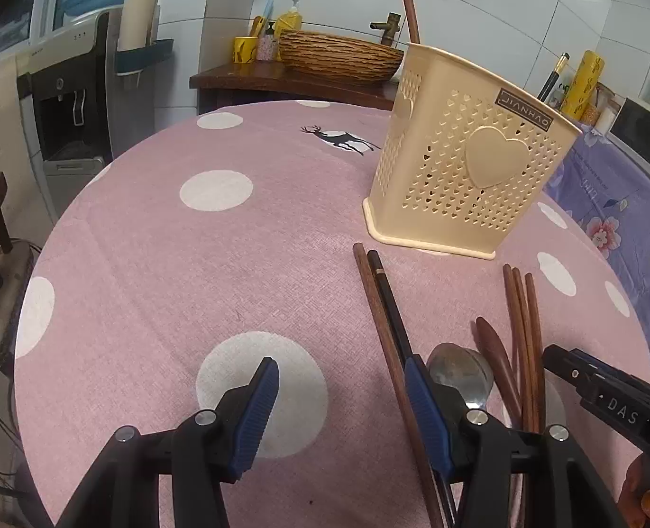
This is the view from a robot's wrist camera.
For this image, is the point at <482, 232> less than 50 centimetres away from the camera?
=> yes
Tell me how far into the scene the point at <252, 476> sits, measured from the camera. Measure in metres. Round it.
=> 0.10 metres
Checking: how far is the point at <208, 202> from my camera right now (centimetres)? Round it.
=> 23 centimetres
